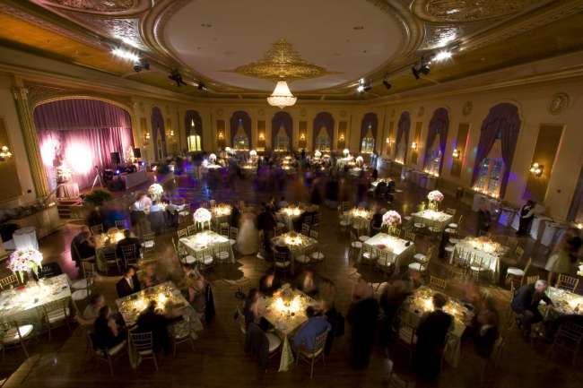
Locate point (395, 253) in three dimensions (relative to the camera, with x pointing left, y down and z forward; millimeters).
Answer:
(-2749, 1571, 7871)

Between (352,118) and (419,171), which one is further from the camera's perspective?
(352,118)

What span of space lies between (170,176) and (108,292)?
13343 mm

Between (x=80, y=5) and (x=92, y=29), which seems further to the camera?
(x=92, y=29)

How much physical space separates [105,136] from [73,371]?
14.0 m

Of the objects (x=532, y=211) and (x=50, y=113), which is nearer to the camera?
(x=532, y=211)

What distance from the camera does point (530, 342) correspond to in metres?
5.93

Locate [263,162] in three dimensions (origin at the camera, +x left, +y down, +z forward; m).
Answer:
(2.15, -2.39, 22.59)

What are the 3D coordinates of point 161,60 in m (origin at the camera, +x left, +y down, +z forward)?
(4.80, -4.95, 10.99)

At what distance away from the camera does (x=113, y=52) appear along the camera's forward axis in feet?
29.1

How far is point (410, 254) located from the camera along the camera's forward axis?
8.30m

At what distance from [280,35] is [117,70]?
962 centimetres

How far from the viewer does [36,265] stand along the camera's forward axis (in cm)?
617

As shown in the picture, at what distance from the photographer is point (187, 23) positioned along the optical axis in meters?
6.65

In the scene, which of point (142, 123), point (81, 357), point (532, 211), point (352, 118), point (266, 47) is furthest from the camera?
point (352, 118)

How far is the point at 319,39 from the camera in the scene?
761 cm

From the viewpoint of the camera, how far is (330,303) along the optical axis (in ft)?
18.8

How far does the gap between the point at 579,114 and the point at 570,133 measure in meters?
0.63

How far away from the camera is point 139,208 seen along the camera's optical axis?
1083cm

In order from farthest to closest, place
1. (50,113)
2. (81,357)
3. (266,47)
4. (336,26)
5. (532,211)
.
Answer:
(50,113) > (532,211) > (266,47) > (336,26) > (81,357)

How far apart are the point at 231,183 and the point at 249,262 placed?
10.2 meters

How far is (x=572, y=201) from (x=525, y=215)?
1.35 m

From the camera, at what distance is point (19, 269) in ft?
19.0
